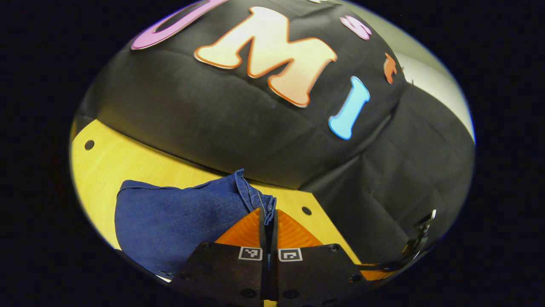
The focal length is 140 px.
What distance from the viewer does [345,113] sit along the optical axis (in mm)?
416

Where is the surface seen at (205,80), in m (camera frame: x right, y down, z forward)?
(-0.154, -0.197, 0.240)

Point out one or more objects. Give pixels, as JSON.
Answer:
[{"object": "blue jeans", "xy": [179, 221]}, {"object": "yellow wooden table", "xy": [140, 164]}]

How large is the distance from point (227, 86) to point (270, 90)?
0.107m

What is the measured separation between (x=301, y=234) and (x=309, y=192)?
59.9 cm

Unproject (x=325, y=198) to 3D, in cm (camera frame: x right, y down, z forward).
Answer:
(31.8, 28.6, 72.5)

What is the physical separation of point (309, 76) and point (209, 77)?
0.836ft

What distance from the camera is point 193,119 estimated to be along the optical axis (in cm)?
29.2

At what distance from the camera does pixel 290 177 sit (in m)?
0.529

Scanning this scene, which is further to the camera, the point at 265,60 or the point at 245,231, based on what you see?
the point at 265,60

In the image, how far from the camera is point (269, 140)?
1.295 feet

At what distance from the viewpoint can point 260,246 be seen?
0.235 ft

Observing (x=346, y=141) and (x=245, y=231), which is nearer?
(x=245, y=231)

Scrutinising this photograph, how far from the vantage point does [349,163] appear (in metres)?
0.625

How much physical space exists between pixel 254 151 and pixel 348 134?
37.9cm

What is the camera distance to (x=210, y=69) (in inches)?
8.97

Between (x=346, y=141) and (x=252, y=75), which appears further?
(x=346, y=141)

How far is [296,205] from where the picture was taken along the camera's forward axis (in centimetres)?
47.2
